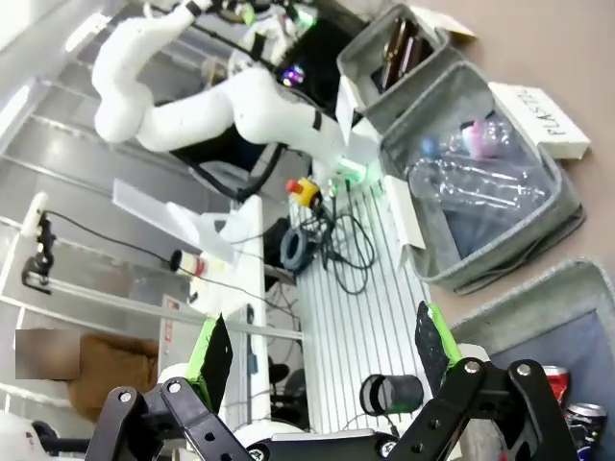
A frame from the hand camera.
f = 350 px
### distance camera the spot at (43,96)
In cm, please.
254.7 centimeters

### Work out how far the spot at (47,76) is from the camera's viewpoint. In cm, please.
259.8 centimeters

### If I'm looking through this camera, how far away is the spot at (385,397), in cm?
59.1 centimeters

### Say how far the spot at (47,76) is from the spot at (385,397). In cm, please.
398.2 centimeters

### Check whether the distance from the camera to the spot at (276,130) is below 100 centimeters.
Yes

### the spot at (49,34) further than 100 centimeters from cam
Yes

